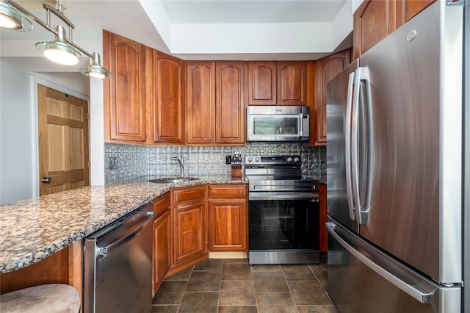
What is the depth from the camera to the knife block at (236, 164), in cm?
283.6
